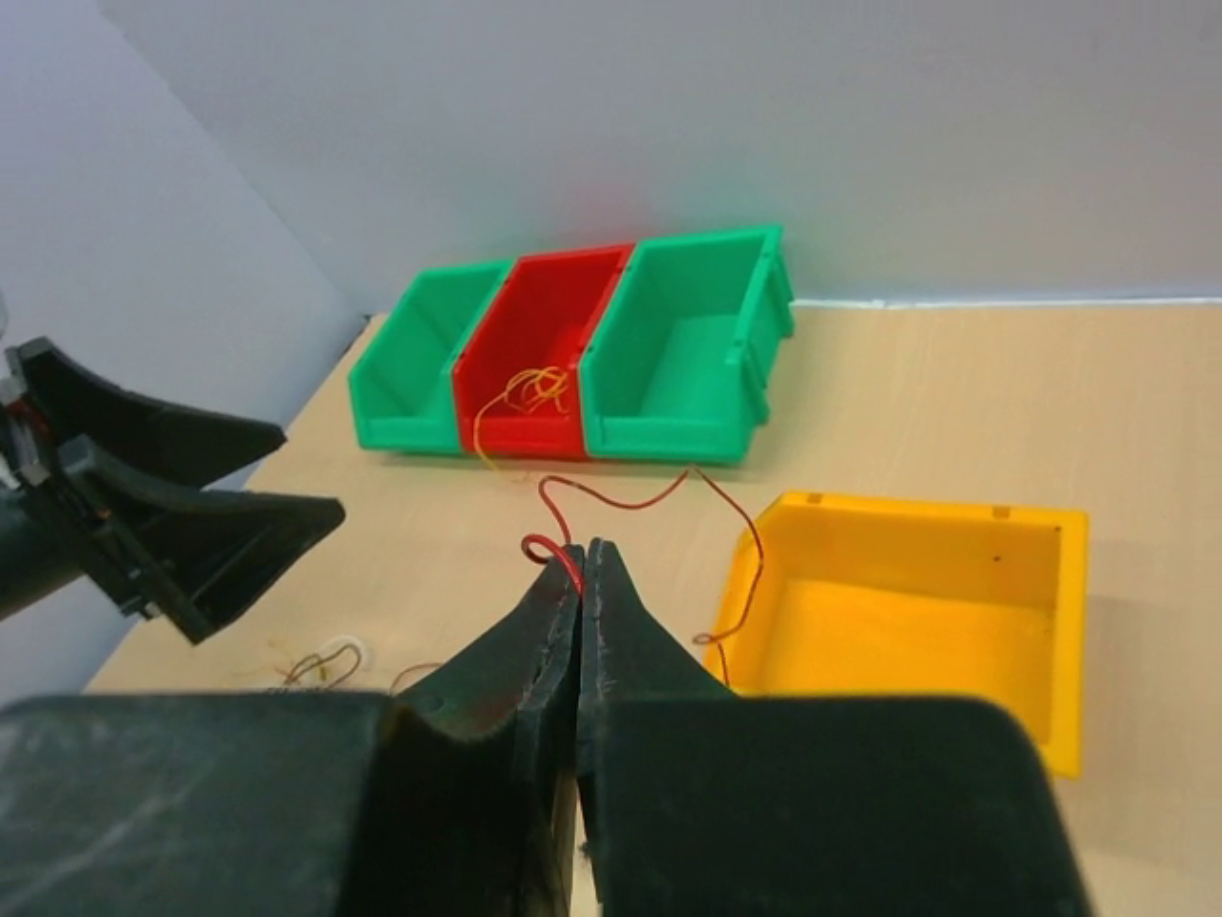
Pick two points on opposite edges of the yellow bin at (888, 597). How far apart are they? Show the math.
True size ≈ 16.6 cm
Edges: (747, 620), (1082, 643)
Size in pixels = √((1082 - 747)² + (643 - 620)²) = 336 px
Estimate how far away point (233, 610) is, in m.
0.334
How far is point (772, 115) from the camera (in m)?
0.496
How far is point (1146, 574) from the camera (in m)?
0.376
